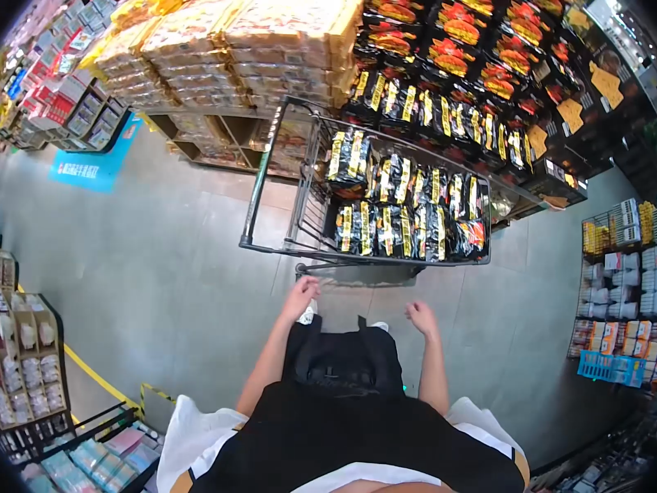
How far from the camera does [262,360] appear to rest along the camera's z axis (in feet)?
1.525

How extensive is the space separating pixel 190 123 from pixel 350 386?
130.3cm

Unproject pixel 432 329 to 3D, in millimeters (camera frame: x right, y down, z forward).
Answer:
(253, 201, 558)

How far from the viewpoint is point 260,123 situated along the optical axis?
1.102 meters

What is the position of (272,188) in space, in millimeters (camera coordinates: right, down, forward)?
(-335, -344, 1466)

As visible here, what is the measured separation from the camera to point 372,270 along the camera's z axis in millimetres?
1495

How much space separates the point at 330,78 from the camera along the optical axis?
60.0 cm

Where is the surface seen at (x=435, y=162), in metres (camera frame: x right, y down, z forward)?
(0.421, -0.333, 0.898)

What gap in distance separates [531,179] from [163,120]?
1777mm

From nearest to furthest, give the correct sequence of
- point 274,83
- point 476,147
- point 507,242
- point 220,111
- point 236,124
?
point 274,83 < point 476,147 < point 220,111 < point 236,124 < point 507,242

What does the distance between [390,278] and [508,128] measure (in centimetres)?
106.0

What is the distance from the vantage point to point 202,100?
2.632 feet

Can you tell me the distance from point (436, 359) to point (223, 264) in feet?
4.274

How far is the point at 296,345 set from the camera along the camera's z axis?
1.821 ft

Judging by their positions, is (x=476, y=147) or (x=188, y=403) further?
(x=476, y=147)

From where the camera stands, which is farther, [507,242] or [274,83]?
[507,242]

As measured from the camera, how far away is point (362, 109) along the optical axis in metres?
0.745

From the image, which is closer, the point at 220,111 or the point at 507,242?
the point at 220,111

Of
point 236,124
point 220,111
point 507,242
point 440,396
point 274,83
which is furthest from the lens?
point 507,242

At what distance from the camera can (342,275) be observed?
4.928 ft

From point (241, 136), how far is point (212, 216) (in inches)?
24.16

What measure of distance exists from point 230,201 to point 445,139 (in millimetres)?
1296

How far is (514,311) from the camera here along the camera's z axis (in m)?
1.413
